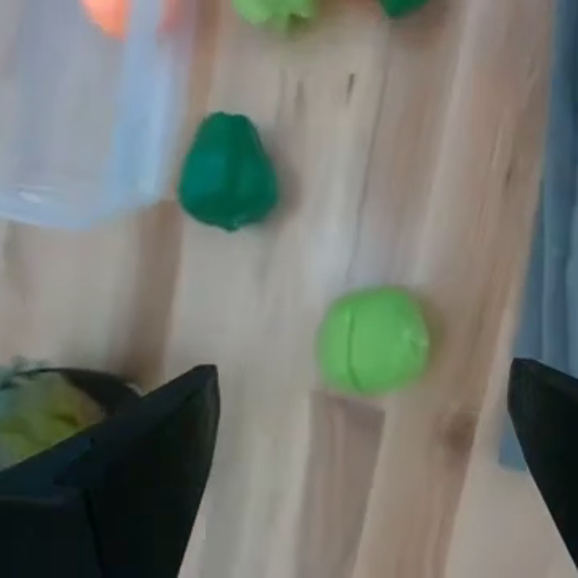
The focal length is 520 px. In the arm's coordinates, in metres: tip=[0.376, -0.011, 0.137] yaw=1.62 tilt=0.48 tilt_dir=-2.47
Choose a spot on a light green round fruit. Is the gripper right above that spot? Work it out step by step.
Light green round fruit: pixel (373, 339)
Spot straight below the gripper: (418, 347)
Offset right in the image ≈ -0.019 m
Offset up in the image ≈ 0.003 m
Image right, in the arm's axes = (cos(yaw), sin(yaw)) = (cos(1.62), sin(1.62)) = (-0.049, 0.999)
Image up, in the arm's axes = (-sin(yaw), cos(yaw)) = (-0.999, -0.049)
Move = offset right × image right + offset up × image up = -0.019 × (-0.049, 0.999) + 0.003 × (-0.999, -0.049) = (-0.002, -0.019) m
New position = tip + move = (0.376, -0.011) + (-0.002, -0.019) = (0.374, -0.030) m
Distance to move = √((-0.002)² + (-0.019)²) = 0.019 m
Lined up (within 0.02 m)? 0.019 < 0.02, so yes
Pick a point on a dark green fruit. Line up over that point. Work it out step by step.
Dark green fruit: pixel (225, 170)
Spot straight below the gripper: (418, 347)
Offset right in the image ≈ -0.084 m
Offset up in the image ≈ 0.079 m
Image right, in the arm's axes = (cos(yaw), sin(yaw)) = (cos(1.62), sin(1.62)) = (-0.049, 0.999)
Image up, in the arm's axes = (-sin(yaw), cos(yaw)) = (-0.999, -0.049)
Move = offset right × image right + offset up × image up = -0.084 × (-0.049, 0.999) + 0.079 × (-0.999, -0.049) = (-0.075, -0.088) m
New position = tip + move = (0.376, -0.011) + (-0.075, -0.088) = (0.301, -0.099) m
Distance to move = √((-0.075)² + (-0.088)²) = 0.116 m
Lined up before the move (within 0.02 m)? 0.116 ≥ 0.02, so no
